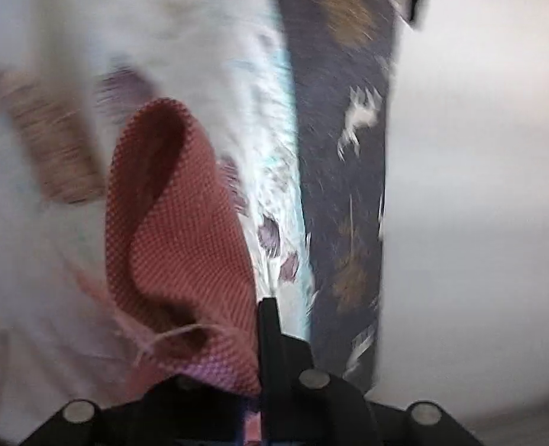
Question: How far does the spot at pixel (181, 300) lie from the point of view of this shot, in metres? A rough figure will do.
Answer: About 0.09 metres from the camera.

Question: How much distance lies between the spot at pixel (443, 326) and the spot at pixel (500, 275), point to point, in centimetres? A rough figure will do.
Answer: Best guess: 36 centimetres.

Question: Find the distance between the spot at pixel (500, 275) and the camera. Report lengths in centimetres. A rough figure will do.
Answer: Maybe 146 centimetres.

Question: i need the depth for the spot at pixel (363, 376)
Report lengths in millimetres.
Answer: Somewhere near 1511 millimetres.

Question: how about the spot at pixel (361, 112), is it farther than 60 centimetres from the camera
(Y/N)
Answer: Y.

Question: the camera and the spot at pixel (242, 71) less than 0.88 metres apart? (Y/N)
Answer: Y.

